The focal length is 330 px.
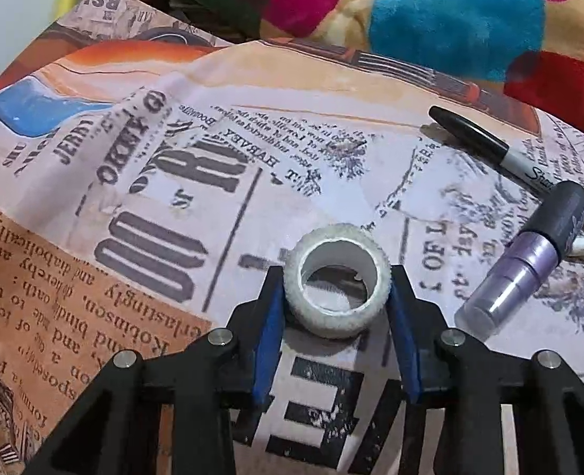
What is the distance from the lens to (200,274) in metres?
0.135

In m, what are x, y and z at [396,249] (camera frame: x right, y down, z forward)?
(0.045, 0.006, 0.135)

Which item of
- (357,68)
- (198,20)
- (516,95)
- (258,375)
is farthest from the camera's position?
(198,20)

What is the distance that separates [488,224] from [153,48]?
0.277 meters

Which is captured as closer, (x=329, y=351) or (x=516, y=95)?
(x=329, y=351)

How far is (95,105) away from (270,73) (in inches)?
4.73

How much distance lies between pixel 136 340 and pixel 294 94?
157 mm

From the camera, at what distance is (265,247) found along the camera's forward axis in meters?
0.139

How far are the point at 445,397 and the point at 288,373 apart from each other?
65 mm

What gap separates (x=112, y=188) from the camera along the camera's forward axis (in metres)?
0.156

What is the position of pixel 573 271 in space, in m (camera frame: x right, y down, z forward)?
(0.140, 0.023, 0.119)

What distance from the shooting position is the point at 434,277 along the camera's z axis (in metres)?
0.127

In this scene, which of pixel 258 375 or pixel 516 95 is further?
pixel 516 95

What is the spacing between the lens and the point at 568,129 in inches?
6.27

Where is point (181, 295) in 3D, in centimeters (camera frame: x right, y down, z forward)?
(-4.7, 2.5, 13.1)

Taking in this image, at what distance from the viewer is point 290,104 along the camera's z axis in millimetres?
177

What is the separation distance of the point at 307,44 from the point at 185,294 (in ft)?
0.615

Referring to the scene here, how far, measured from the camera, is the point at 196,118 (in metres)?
0.174

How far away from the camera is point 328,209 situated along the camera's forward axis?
0.477 feet

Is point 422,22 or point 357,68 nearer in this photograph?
point 357,68

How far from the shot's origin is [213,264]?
136mm

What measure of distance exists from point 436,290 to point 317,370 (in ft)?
0.190

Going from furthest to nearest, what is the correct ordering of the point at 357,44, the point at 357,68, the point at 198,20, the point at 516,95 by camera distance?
the point at 198,20, the point at 357,44, the point at 516,95, the point at 357,68
